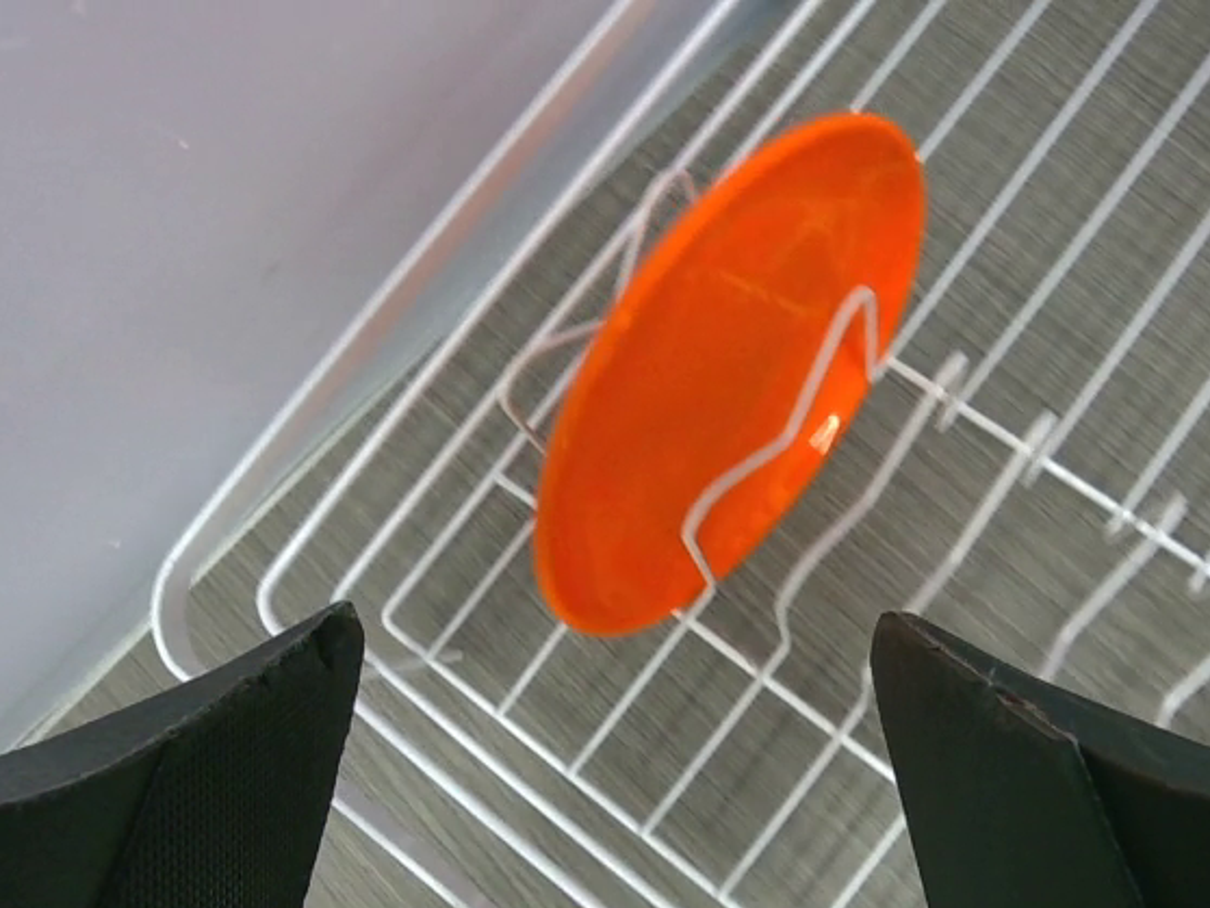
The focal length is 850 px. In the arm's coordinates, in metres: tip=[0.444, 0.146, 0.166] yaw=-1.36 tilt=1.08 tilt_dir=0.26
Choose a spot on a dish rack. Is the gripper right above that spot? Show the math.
Dish rack: at (1078, 475)
Where the gripper would land: (661, 663)
Offset right in the image: about 0.143 m
Offset up in the image: about 0.062 m
Image right, in the arm's axes = (cos(yaw), sin(yaw)) = (cos(-1.36), sin(-1.36)) = (0.209, -0.978)
Image up, in the arm's axes = (-sin(yaw), cos(yaw)) = (0.978, 0.209)
Move = offset right * image right + offset up * image up = 0.143 * (0.209, -0.978) + 0.062 * (0.978, 0.209) = (0.091, -0.127) m
New position = tip + move = (0.444, 0.146) + (0.091, -0.127) = (0.535, 0.019) m
Length of the move = sqrt(0.091^2 + (-0.127)^2) = 0.156 m
Lined up (within 0.02 m)? 0.156 >= 0.02, so no
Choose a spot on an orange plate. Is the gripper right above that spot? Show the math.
Orange plate: at (697, 367)
Where the gripper would land: (661, 663)
Offset right in the image: about 0.013 m
Offset up in the image: about 0.068 m
Image right, in the arm's axes = (cos(yaw), sin(yaw)) = (cos(-1.36), sin(-1.36)) = (0.209, -0.978)
Image up, in the arm's axes = (-sin(yaw), cos(yaw)) = (0.978, 0.209)
Move = offset right * image right + offset up * image up = 0.013 * (0.209, -0.978) + 0.068 * (0.978, 0.209) = (0.069, 0.001) m
New position = tip + move = (0.444, 0.146) + (0.069, 0.001) = (0.513, 0.147) m
Length of the move = sqrt(0.069^2 + 0.001^2) = 0.069 m
Lined up (within 0.02 m)? 0.069 >= 0.02, so no
